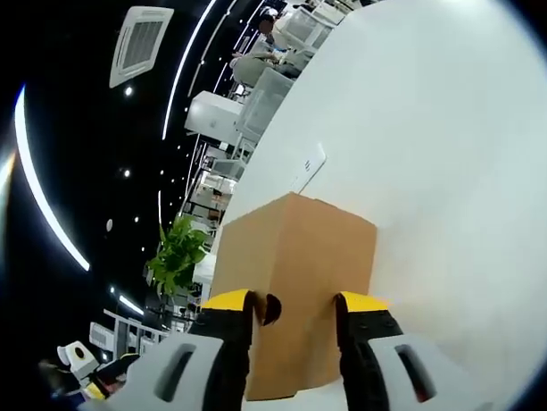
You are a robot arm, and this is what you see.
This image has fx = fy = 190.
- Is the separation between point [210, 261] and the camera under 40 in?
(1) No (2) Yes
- 2
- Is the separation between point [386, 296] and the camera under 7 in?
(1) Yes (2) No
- 1
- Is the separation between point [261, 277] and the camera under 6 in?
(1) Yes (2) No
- 1
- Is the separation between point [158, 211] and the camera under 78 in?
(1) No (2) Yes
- 1
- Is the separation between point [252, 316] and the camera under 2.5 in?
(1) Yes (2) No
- 2
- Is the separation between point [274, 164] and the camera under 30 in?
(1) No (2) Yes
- 2
